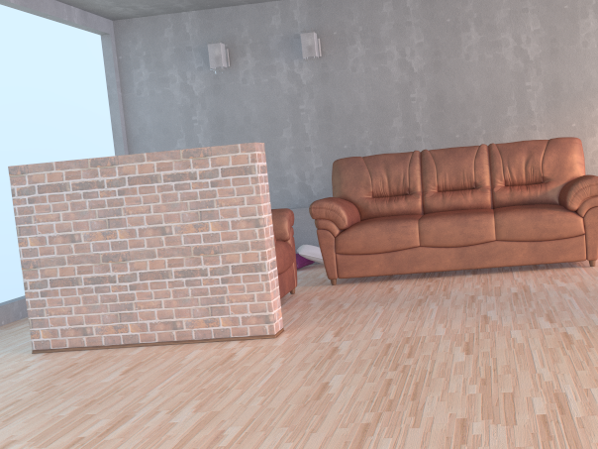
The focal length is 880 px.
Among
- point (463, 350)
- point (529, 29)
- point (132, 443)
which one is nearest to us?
point (132, 443)

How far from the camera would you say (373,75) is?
8.18 metres

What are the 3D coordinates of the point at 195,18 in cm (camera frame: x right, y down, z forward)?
(-97, -194, 848)

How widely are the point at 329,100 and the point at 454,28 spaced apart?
1.33m

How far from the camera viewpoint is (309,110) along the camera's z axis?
328 inches

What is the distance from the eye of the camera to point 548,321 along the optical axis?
4.43 metres

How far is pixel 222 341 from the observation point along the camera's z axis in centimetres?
483

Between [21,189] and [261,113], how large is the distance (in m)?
3.73

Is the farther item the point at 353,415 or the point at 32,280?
the point at 32,280

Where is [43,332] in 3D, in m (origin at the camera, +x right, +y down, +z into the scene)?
(-1.44, 0.61, 5.04)

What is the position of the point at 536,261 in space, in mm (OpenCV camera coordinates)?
(1731, 266, 6304)

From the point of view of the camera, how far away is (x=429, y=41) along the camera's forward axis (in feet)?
26.4

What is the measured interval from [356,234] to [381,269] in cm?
32

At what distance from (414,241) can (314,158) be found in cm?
215

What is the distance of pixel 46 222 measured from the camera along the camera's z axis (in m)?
4.98

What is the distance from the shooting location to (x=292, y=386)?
12.0 feet

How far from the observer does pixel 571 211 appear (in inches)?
247

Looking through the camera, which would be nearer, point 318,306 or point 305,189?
point 318,306

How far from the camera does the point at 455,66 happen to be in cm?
801

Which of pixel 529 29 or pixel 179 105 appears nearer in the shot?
pixel 529 29

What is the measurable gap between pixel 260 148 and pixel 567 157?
3146 millimetres

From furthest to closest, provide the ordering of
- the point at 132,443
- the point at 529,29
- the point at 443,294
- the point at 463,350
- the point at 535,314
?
the point at 529,29 > the point at 443,294 > the point at 535,314 > the point at 463,350 > the point at 132,443

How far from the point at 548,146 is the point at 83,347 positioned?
13.1ft
